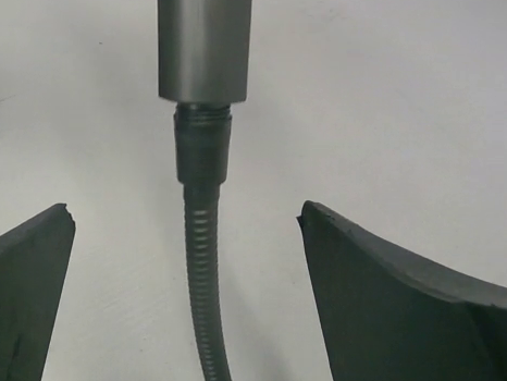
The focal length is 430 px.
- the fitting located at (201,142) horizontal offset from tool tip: Right by 0.5 cm.
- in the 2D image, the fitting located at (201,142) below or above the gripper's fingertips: Above.
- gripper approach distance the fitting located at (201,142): 1.3 cm.
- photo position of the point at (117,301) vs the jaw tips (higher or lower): Lower.
